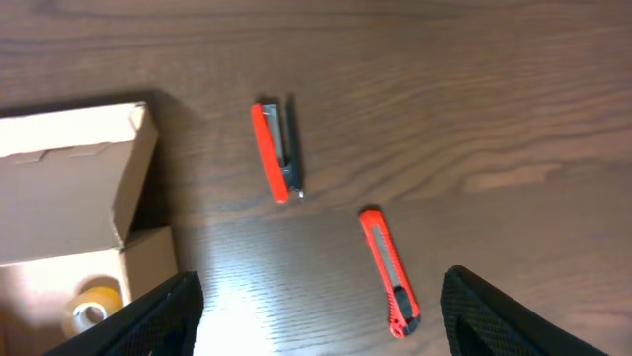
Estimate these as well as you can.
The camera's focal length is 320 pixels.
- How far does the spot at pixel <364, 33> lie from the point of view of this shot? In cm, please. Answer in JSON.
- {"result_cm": 34.2}
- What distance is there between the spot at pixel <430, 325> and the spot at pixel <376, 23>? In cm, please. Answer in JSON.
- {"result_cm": 34.2}
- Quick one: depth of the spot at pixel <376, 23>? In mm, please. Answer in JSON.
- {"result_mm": 342}
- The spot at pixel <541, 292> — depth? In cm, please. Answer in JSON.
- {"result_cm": 37.1}
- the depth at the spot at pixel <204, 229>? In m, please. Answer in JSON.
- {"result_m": 0.344}
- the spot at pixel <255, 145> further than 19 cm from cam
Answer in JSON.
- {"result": true}
